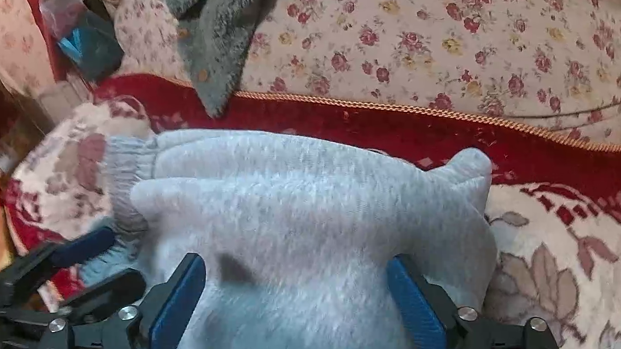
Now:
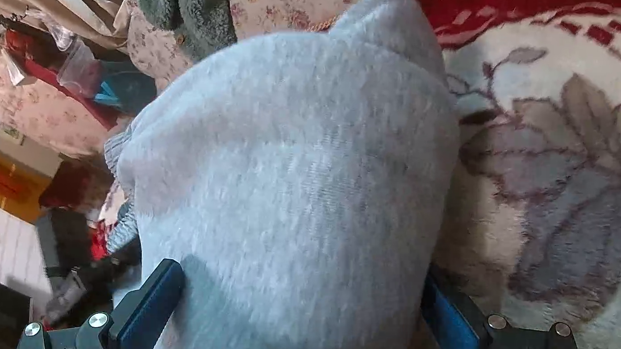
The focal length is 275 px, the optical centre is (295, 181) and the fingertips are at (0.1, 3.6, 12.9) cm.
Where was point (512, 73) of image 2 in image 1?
[503, 231]
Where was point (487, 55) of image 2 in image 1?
[487, 208]
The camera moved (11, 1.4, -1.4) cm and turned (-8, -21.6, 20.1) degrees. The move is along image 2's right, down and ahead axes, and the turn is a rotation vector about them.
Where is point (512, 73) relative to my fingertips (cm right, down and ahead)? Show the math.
Match in image 1: (503, 231)
Lens distortion: too large to triangulate
Estimated depth: about 12.5 cm
Right of the camera: about 14.0 cm
Down from the camera: about -6.9 cm
Offset = (right, down, depth) - fingertips = (14.0, -6.9, 12.5) - (0.1, 3.6, 12.9) = (13.9, -10.5, -0.4) cm
If I closed now, would that point be between the fingertips? no
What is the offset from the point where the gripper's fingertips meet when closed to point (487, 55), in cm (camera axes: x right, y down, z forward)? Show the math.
Match in image 1: (487, 208)
Lens distortion: too large to triangulate
Estimated depth: about 15.0 cm
Right of the camera: about 14.2 cm
Down from the camera: about -9.4 cm
Offset = (right, down, depth) - fingertips = (14.2, -9.4, 15.0) - (0.1, 3.6, 12.9) = (14.1, -13.0, 2.1) cm
If I closed now, would that point be between the fingertips? no
